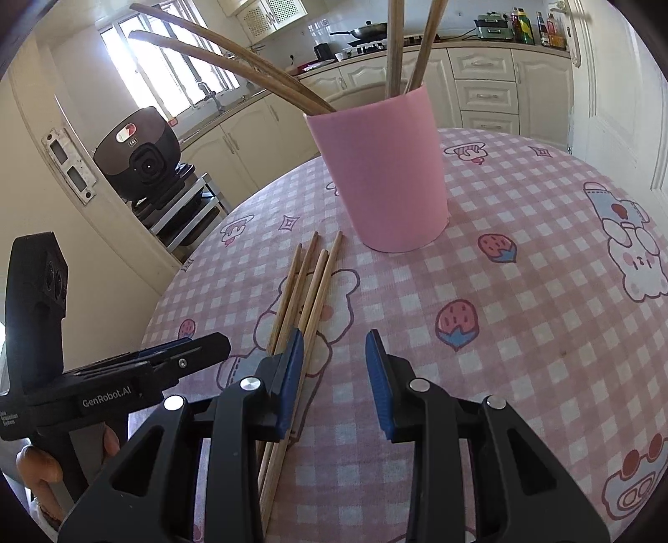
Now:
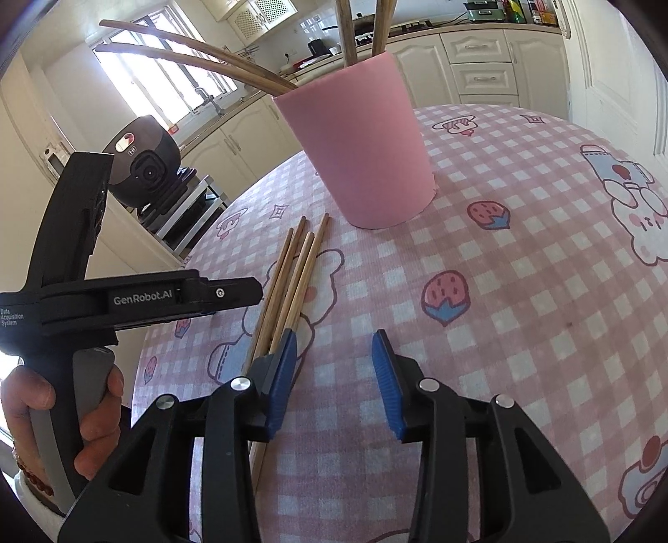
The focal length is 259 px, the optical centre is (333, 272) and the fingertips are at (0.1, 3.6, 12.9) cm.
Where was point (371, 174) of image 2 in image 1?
[395, 202]
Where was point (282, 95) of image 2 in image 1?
[319, 115]
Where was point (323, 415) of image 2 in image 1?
[342, 430]
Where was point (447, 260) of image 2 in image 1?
[459, 289]
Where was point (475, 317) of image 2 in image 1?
[483, 344]
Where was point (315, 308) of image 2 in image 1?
[332, 326]
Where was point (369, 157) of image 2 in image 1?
[395, 186]
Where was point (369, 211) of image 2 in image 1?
[387, 235]
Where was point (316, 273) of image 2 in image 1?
[332, 292]
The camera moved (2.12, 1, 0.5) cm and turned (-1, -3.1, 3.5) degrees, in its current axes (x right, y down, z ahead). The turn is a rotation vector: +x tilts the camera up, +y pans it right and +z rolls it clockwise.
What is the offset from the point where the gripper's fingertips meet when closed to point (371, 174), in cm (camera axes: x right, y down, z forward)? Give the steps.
Match in image 1: (395, 202)
Lens distortion: small
With the camera's turn undone = (395, 202) rotated by (1, 3.1, -3.5) degrees = (406, 192)
Shift in x = 406 - 371 = 35 px
Pixels from centre = 406 - 333 = 73 px
Depth = (focal length * move right - pixels from centre * move ahead) / shift = (259 * 2.12 - 73 * 0.5) / 35 = (549.08 - 36.5) / 35 = 512.58 / 35 = 14.6 cm
Right of the camera ≈ 2.3 cm
Down from the camera ≈ -5.8 cm
From the fingertips = (right, down, depth) - fingertips = (2.3, -5.8, 14.6) - (0.1, 3.6, 12.9) = (2.2, -9.4, 1.7) cm
Would closing now pinch that exact spot? no
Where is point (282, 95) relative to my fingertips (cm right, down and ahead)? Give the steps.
Match in image 1: (319, 115)
Lens distortion: too large to triangulate
Depth by eye ≈ 11.3 cm
Right of the camera ≈ -2.7 cm
Down from the camera ≈ -9.5 cm
From the fingertips = (right, down, depth) - fingertips = (-2.7, -9.5, 11.3) - (0.1, 3.6, 12.9) = (-2.8, -13.1, -1.6) cm
Would closing now pinch that exact spot? no
